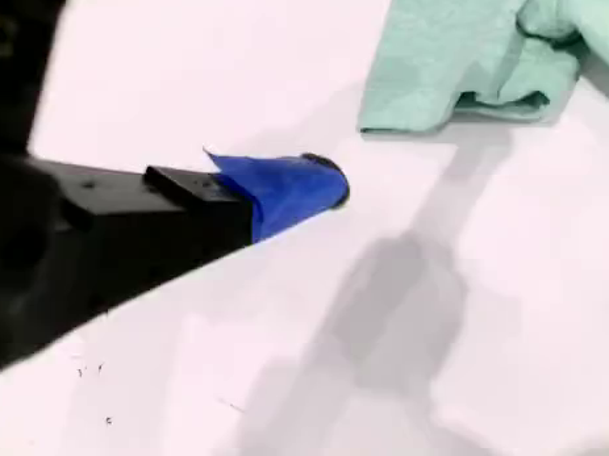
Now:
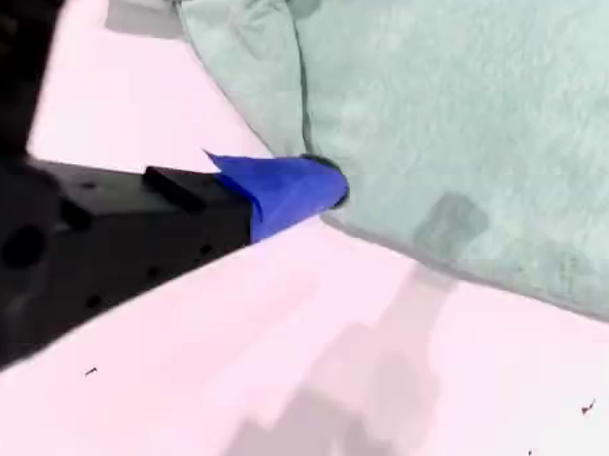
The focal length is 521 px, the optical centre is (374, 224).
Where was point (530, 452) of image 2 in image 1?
out of view
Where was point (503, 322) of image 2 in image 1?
out of view
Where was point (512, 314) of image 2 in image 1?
out of view
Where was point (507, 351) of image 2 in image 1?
out of view
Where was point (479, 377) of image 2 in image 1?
out of view
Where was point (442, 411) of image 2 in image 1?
out of view
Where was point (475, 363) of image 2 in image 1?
out of view
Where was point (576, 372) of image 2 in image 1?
out of view
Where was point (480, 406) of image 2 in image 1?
out of view
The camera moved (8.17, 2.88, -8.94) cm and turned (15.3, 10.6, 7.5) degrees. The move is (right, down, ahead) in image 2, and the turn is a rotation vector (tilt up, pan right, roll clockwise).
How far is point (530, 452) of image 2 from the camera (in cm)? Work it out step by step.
Match in image 1: out of view, so can't triangulate
Depth ≈ 11.8 cm
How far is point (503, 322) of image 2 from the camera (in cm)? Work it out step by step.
Match in image 1: out of view, so can't triangulate
Depth ≈ 13.1 cm
